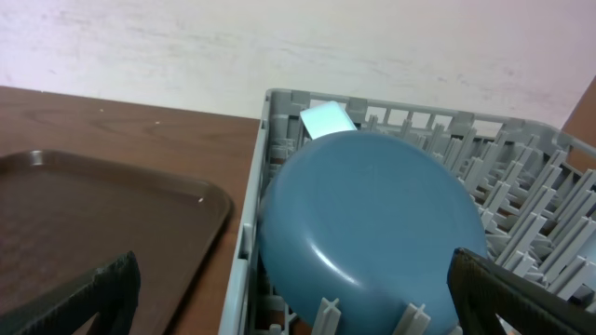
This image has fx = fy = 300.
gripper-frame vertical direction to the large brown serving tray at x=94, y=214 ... down
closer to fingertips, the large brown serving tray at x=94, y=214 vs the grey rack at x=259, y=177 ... grey rack
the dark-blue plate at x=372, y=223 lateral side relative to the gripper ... right
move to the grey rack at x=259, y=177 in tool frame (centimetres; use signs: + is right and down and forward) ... [-3, 5, 16]
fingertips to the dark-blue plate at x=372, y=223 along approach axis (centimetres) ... 11
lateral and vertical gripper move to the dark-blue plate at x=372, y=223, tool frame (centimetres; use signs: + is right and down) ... [6, 6]
